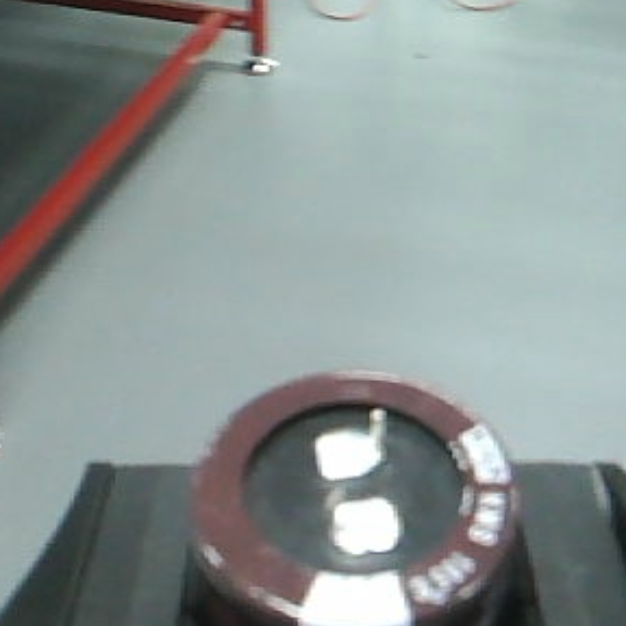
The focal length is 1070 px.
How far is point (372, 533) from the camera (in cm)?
10.0
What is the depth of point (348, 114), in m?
2.45
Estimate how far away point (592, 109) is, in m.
2.49
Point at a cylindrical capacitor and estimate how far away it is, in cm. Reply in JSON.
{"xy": [355, 501], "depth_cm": 10.3}
